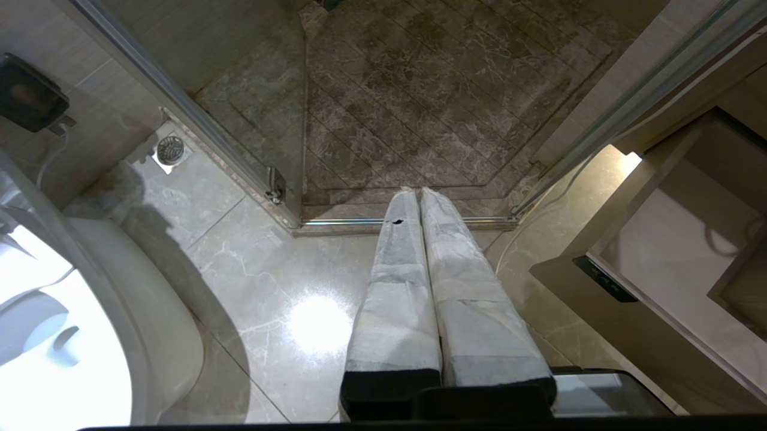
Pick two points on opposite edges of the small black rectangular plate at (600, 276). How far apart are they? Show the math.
True span: about 9.9 cm
Edge pixels: (577, 257), (630, 302)
Span in pixels = sqrt((630 - 577)^2 + (302 - 257)^2) = 70 px
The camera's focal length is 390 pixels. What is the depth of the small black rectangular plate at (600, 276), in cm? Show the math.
Depth = focal length * true span / span in pixels = 390 * 9.9 / 70 = 55.2 cm
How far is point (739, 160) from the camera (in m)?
0.726
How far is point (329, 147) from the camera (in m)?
1.089
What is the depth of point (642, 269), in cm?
77.0
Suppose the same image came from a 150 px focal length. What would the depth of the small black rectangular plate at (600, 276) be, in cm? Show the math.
Depth = focal length * true span / span in pixels = 150 * 9.9 / 70 = 21.2 cm
